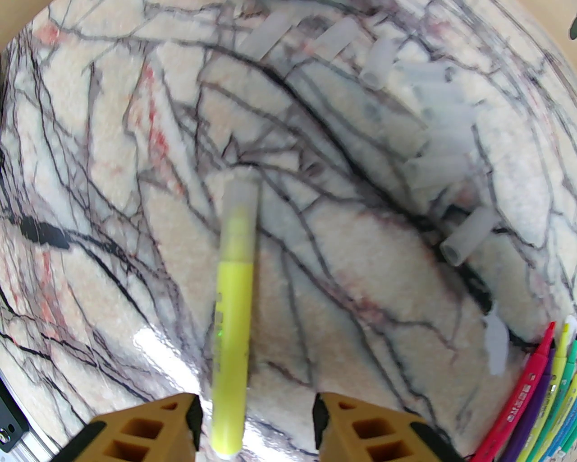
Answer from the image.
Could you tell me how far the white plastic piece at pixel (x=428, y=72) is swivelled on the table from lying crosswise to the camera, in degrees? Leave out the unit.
15
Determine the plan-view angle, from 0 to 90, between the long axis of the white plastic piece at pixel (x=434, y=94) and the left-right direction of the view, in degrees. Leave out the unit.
14
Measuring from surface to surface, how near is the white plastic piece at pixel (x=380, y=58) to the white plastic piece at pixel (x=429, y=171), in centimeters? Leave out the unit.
4.6
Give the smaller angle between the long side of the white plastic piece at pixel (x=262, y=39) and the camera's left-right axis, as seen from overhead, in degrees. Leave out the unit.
59
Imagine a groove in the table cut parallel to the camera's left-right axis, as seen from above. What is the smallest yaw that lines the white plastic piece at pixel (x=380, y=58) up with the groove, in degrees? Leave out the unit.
64
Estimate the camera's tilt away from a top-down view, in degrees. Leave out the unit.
9
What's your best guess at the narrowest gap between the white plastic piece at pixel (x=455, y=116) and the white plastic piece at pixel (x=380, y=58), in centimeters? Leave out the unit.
2.7
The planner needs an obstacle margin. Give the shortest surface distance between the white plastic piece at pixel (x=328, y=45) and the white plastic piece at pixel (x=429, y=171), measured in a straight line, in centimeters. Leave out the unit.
7.4
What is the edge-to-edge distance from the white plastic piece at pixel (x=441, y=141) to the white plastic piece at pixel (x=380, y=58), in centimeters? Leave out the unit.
3.6
